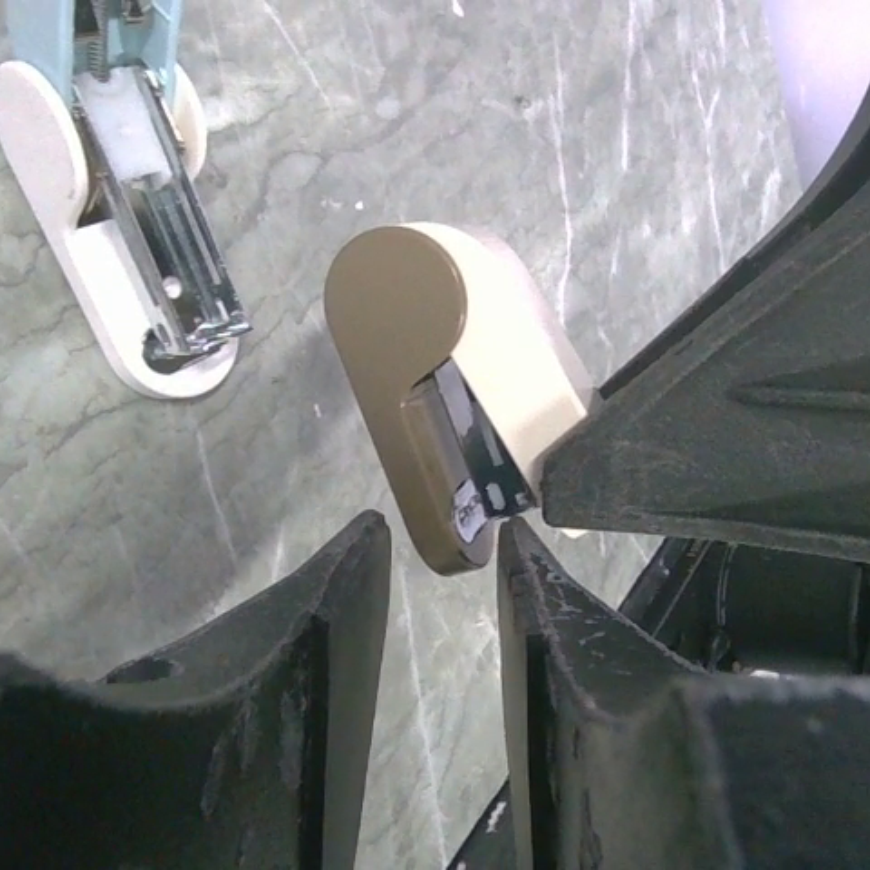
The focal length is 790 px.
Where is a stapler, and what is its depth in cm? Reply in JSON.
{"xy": [466, 372], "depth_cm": 13.2}
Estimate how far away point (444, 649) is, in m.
0.228
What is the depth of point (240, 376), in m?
0.181
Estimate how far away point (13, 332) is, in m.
0.145
